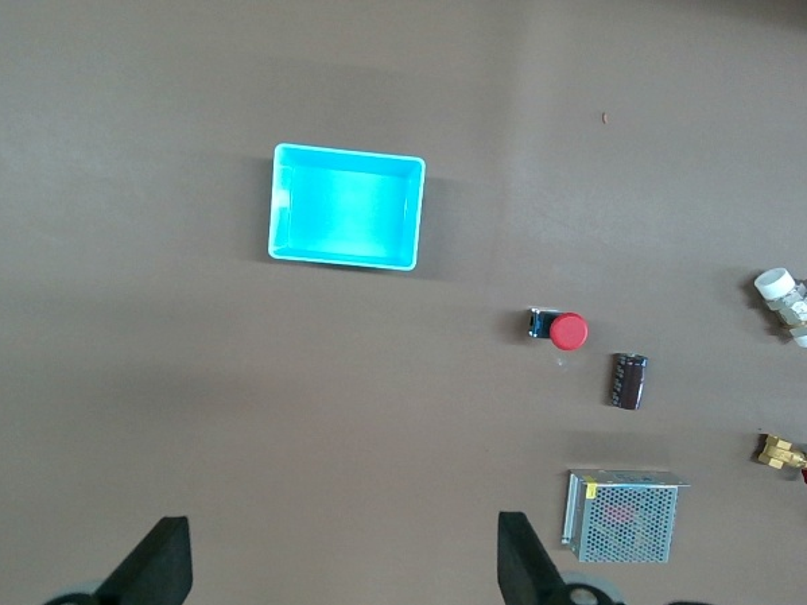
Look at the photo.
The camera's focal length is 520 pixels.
[request] What translation, sideways and vertical only, points the jaws at the red button located at (x=569, y=330), in cm?
[reply] Right by 20.0 centimetres, up by 2.9 centimetres.
[request] how far ahead of the gripper tips is the red button located at (x=569, y=330) along its axis
Answer in cm.
[reply] 36.4 centimetres.
